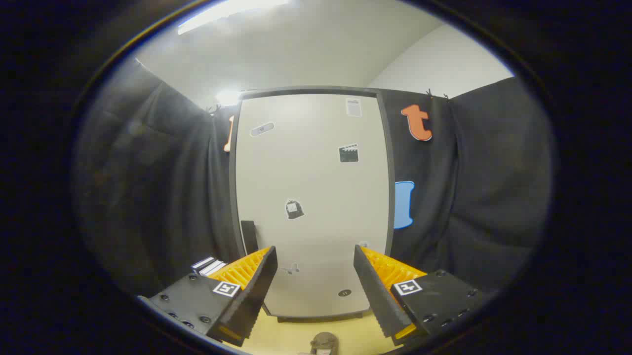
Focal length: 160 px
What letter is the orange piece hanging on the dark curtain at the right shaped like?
It is shaped like a lowercase letter t.

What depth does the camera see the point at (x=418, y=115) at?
767 millimetres.

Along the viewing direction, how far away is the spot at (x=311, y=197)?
326 millimetres.

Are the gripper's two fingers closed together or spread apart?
The gripper's two fingers are spread apart.

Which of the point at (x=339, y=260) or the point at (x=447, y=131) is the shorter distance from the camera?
The point at (x=339, y=260).

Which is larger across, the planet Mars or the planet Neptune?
Neptune

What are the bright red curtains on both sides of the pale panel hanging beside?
The curtains beside the pale panel are not bright red; they are dark, close to black.

